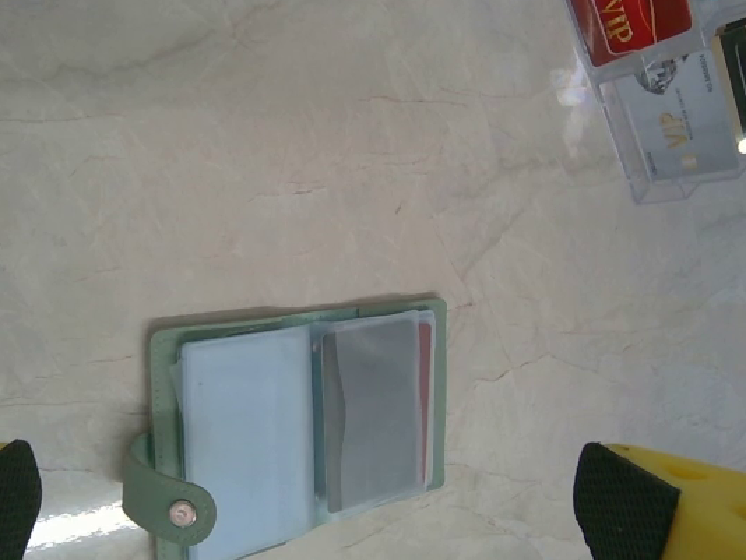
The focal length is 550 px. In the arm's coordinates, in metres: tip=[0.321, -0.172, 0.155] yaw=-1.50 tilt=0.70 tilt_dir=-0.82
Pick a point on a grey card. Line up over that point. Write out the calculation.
Grey card: at (373, 411)
Spot straight below the gripper: (106, 349)
Error right in the image ~ 0.119 m
Error up in the image ~ -0.041 m
Image right, in the arm's axes = (cos(yaw), sin(yaw)) = (cos(-1.50), sin(-1.50)) = (0.071, -0.997)
Image up, in the arm's axes = (-sin(yaw), cos(yaw)) = (0.997, 0.071)
Move = error right * image right + error up * image up = 0.119 * (0.071, -0.997) + (-0.041) * (0.997, 0.071) = (-0.032, -0.122) m
Goal = tip + move = (0.321, -0.172) + (-0.032, -0.122) = (0.289, -0.294) m
Distance to move = sqrt((-0.032)**2 + (-0.122)**2) = 0.126 m
Lined up to begin with (within 0.02 m)? 0.126 >= 0.02, so no
